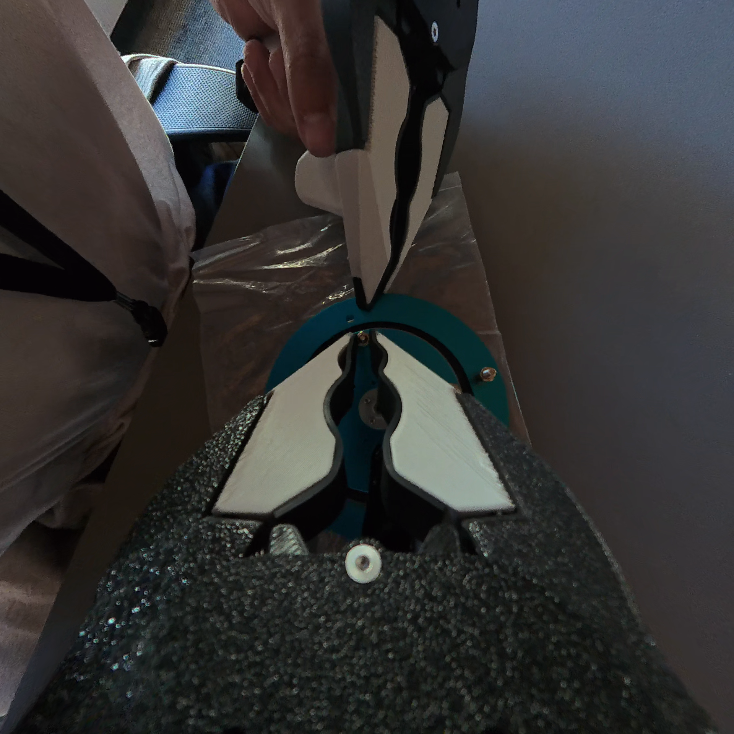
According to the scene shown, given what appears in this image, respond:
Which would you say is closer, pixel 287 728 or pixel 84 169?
pixel 287 728

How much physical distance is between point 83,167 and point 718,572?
0.445m

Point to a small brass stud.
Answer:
[362, 338]

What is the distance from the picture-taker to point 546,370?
170 millimetres

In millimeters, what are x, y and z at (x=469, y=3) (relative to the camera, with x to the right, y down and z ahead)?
(46, -164, 139)

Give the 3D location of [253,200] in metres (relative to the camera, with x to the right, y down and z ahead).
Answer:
(-0.075, -0.110, 0.203)

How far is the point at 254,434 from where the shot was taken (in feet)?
0.267

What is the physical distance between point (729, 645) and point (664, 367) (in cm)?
13.2

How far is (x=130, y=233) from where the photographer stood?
0.848ft

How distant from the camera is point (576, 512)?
0.207 feet

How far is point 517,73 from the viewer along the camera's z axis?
0.647 feet

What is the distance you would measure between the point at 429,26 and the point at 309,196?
7.9 centimetres

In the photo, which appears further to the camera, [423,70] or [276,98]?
[276,98]

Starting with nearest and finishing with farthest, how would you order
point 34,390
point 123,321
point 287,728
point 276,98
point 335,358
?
point 287,728 → point 335,358 → point 276,98 → point 34,390 → point 123,321

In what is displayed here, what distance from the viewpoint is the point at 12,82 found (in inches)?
6.72

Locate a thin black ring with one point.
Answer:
[444,351]

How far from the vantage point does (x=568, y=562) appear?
5.5cm

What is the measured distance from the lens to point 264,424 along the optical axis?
0.084 metres

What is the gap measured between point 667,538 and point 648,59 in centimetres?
27.8
